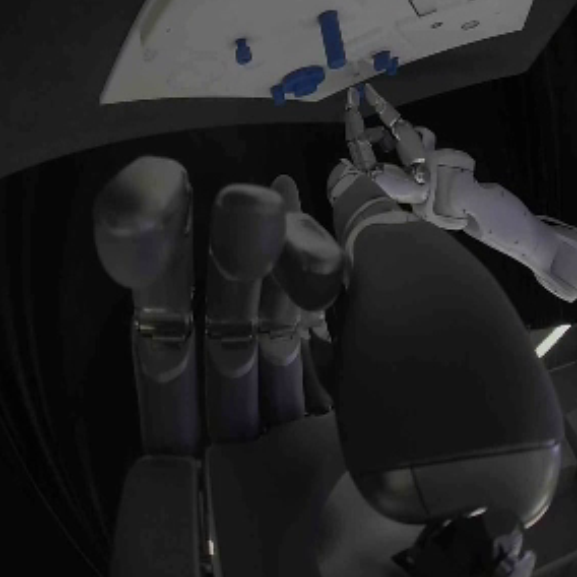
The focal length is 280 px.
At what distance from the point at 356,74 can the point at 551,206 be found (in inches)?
53.77

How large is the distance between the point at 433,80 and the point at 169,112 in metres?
0.54

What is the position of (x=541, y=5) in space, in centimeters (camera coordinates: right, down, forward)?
(29.3, -27.5, 15.7)

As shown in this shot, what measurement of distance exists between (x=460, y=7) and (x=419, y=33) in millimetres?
67

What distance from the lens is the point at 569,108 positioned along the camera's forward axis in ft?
2.43

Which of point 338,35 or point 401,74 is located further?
point 401,74

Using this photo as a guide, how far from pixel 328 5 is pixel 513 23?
295mm

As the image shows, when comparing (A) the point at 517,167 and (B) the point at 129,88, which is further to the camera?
(A) the point at 517,167

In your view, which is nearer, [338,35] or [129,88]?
[338,35]

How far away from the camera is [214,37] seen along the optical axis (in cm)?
17.4

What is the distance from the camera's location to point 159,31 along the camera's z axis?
0.14 metres

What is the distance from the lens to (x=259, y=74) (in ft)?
0.95

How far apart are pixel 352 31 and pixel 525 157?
1365 millimetres

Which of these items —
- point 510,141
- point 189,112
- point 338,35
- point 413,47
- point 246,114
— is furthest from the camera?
point 510,141

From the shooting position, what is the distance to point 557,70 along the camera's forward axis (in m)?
0.72

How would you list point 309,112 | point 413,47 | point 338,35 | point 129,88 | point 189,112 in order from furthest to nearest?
point 309,112 → point 189,112 → point 413,47 → point 129,88 → point 338,35

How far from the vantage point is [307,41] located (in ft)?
0.74

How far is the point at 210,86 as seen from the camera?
290 millimetres

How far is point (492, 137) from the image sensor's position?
81.6 centimetres

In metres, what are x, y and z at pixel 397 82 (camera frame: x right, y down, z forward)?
(0.209, -0.335, 0.455)

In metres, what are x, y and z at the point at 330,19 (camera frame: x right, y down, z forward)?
(0.026, -0.172, 0.174)

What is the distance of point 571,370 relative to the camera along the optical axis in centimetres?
156.0

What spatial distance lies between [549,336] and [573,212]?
2.514 ft
